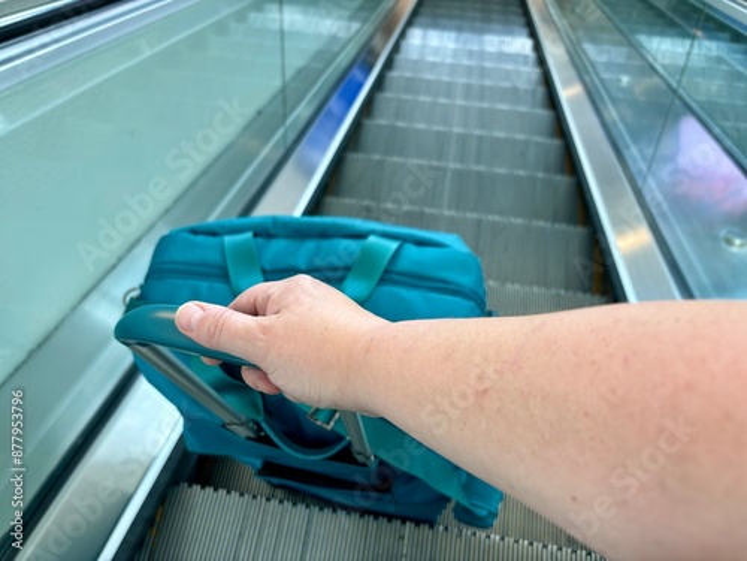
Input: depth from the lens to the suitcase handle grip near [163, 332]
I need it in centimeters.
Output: The z-distance from the camera to the suitcase handle grip near [163, 332] is 60.6 cm.
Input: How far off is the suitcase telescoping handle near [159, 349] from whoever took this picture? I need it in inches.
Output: From where the picture was taken, the suitcase telescoping handle near [159, 349] is about 26.6 in away.
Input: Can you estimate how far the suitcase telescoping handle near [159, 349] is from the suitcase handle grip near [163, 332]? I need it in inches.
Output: The estimated distance from the suitcase telescoping handle near [159, 349] to the suitcase handle grip near [163, 332] is 3.0 in.
